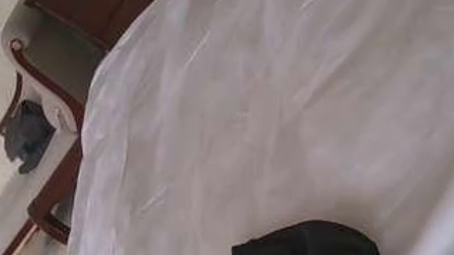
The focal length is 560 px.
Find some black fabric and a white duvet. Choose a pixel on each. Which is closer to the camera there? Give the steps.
Black fabric: at (27, 130), depth ≈ 331.7 cm
White duvet: at (441, 50), depth ≈ 47.1 cm
Compare the depths: 47.1 < 331.7
Closer: white duvet
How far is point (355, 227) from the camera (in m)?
0.470
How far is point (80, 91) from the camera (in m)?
3.043
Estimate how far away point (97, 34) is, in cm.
302.9
